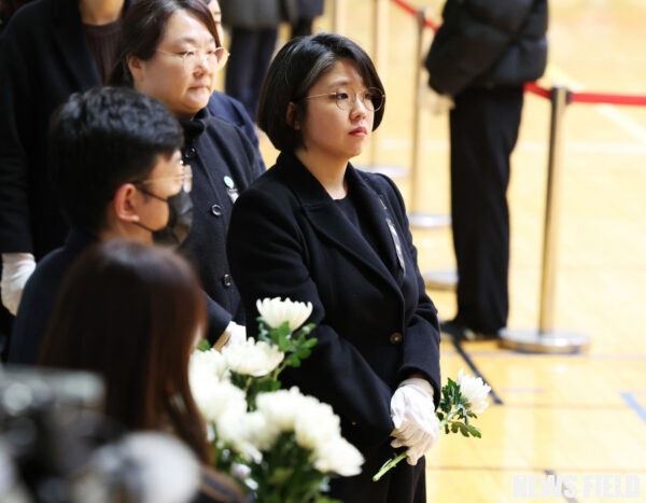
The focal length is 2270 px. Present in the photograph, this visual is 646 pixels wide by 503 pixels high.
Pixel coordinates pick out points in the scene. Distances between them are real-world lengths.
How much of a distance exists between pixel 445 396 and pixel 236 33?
1194cm

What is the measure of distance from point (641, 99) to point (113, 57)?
4.74m

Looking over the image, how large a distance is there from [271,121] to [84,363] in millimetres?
2226

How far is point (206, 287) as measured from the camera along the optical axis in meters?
5.66

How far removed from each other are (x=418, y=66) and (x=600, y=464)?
7.85m

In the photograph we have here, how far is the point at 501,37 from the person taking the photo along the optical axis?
1018 cm

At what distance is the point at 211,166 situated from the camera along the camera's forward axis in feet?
18.8

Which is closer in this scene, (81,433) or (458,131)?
(81,433)

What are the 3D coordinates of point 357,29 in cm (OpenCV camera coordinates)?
(48, -305, 3123)

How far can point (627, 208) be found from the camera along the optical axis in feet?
52.7

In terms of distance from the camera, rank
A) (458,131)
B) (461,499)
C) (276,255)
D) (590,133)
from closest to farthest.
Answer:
(276,255) → (461,499) → (458,131) → (590,133)

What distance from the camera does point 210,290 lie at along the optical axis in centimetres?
566

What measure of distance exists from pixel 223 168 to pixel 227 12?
10710mm

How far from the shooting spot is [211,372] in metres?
3.63

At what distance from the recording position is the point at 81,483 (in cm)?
220

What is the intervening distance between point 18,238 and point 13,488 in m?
4.18

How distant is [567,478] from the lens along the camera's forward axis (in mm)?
7816

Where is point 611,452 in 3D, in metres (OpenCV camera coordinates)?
(1.05, 0.73, 8.27)

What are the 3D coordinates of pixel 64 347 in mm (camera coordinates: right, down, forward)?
(-323, 119, 2836)

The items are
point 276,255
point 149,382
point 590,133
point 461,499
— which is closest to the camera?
point 149,382

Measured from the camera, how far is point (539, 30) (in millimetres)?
10344

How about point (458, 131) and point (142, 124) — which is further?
point (458, 131)
